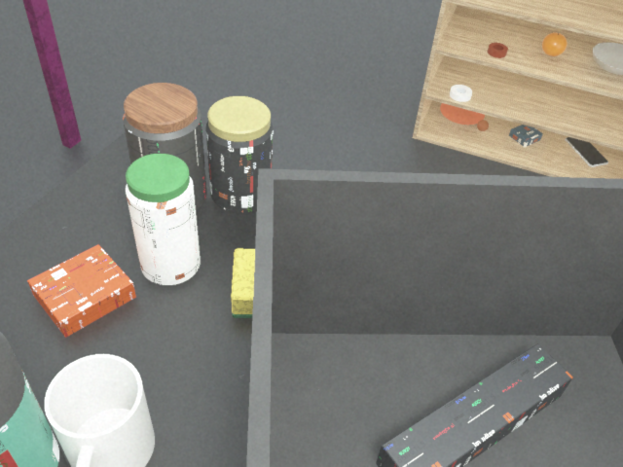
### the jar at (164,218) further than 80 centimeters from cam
no

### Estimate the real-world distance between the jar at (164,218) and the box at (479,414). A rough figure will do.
approx. 35 centimeters

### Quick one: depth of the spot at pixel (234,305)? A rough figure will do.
approx. 68 centimeters

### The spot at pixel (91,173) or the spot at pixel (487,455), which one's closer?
the spot at pixel (487,455)

